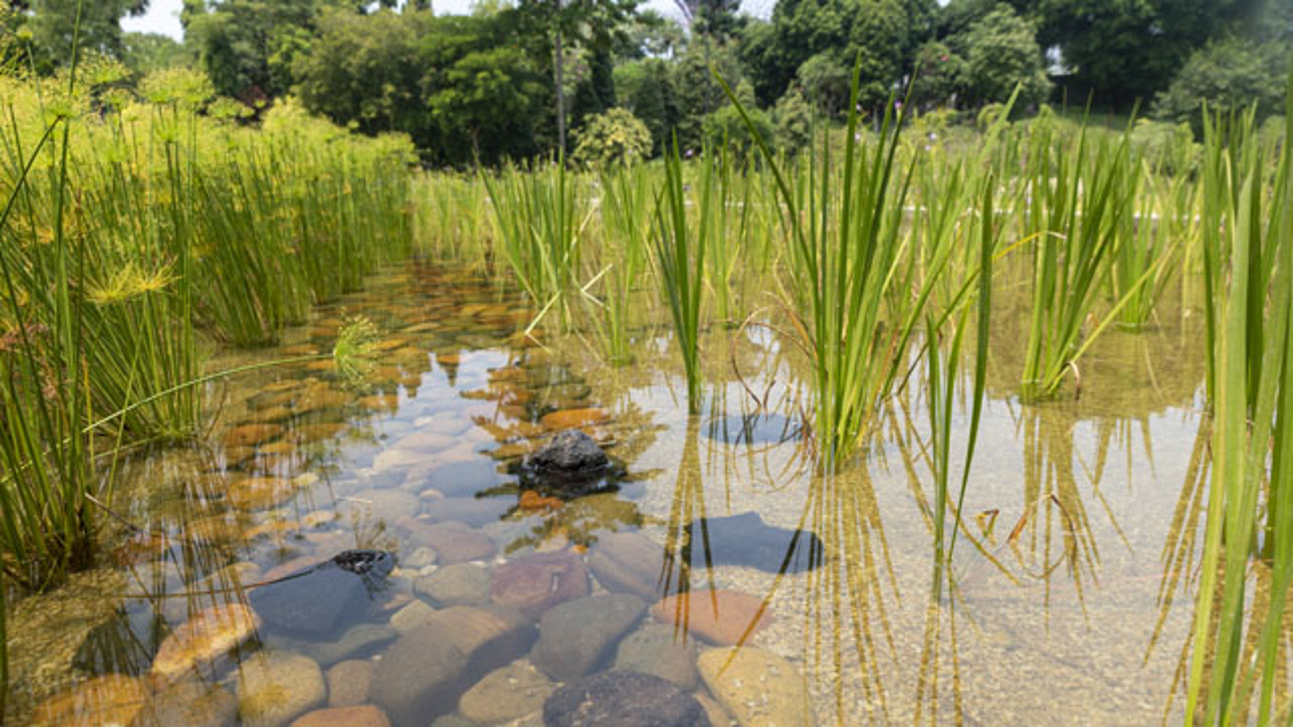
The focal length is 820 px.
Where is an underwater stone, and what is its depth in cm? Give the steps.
Position in the image: (754, 544)
Opposite edges: (687, 534), (825, 554)
Size in pixels = √((825 − 687)² + (554 − 534)²) = 139 px
Actual size ≈ 28.7 cm
Distance = focal length × actual size / size in pixels = 820 × 28.7 / 139 = 169.3 cm
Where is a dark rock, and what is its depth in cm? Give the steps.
Position in the image: (324, 592)
Opposite edges: (261, 616), (394, 564)
Size in pixels = √((394 − 261)² + (616 − 564)²) = 143 px
Actual size ≈ 26.9 cm
Distance = focal length × actual size / size in pixels = 820 × 26.9 / 143 = 154.3 cm
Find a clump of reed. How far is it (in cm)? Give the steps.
Position in the image: (683, 265)
Opposite edges: (675, 142), (691, 412)
Size in pixels = √((691 − 675)² + (412 − 142)²) = 270 px
Actual size ≈ 76.3 cm
Distance = focal length × actual size / size in pixels = 820 × 76.3 / 270 = 231.7 cm
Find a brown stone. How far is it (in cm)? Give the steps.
Position in the image: (714, 614)
Opposite edges: (651, 608), (772, 618)
Size in pixels = √((772 − 651)² + (618 − 608)²) = 121 px
Actual size ≈ 21.8 cm
Distance = focal length × actual size / size in pixels = 820 × 21.8 / 121 = 147.7 cm
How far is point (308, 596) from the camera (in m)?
1.532
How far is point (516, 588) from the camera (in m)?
1.572
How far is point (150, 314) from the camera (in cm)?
208.0
